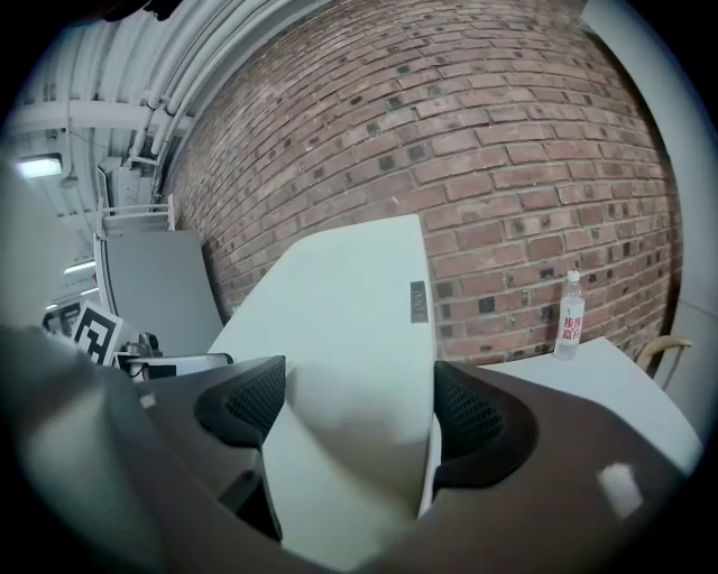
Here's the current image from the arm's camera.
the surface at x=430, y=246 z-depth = 0.390 m.
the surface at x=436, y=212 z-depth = 0.365 m.
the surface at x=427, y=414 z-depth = 0.060 m.
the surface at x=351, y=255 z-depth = 0.143 m.
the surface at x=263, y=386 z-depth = 0.062 m.
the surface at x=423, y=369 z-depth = 0.076 m.
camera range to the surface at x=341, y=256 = 0.145 m.
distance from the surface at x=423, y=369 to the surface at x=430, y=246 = 0.369 m.
